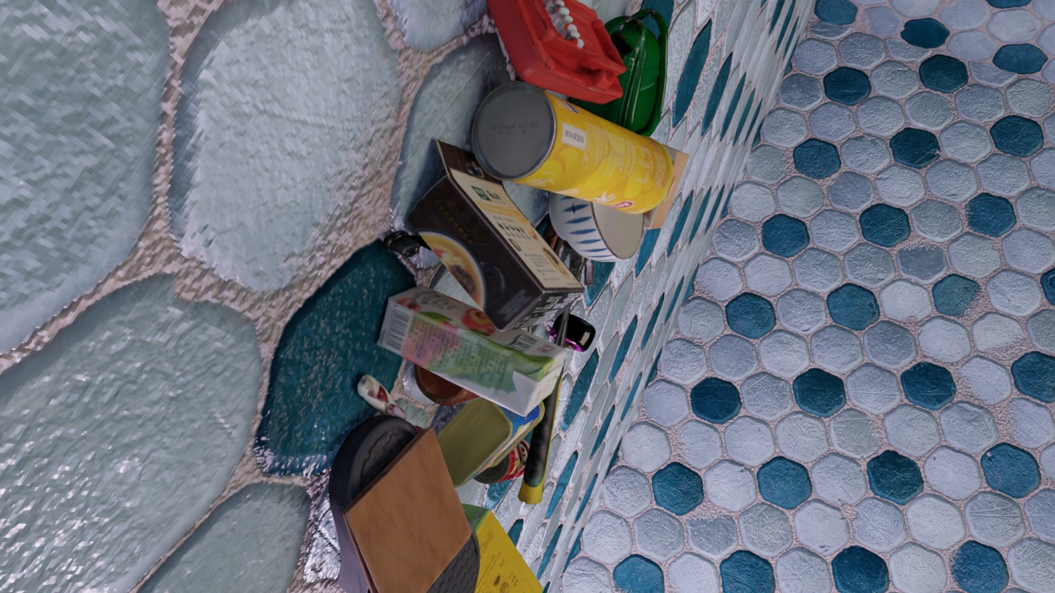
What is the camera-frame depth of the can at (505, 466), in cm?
90.4
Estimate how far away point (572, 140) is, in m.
0.570
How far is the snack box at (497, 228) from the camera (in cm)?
53.7
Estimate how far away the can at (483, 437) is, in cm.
73.5
